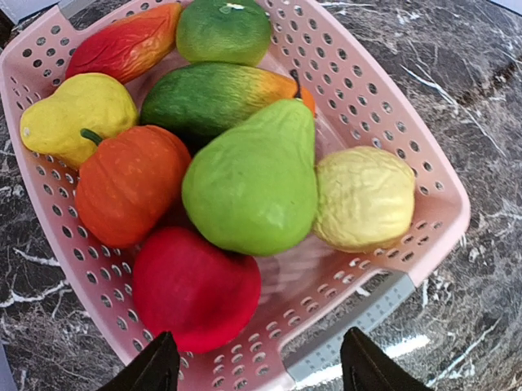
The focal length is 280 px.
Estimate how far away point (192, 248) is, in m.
0.14
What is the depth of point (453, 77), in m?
0.24
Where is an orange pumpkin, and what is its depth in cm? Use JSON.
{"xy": [129, 185], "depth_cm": 12.9}
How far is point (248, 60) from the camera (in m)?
0.19
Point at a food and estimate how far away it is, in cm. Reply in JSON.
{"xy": [367, 185], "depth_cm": 14.5}
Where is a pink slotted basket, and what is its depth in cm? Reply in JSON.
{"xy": [363, 110], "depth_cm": 17.3}
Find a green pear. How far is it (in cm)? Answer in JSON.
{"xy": [249, 193], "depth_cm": 12.7}
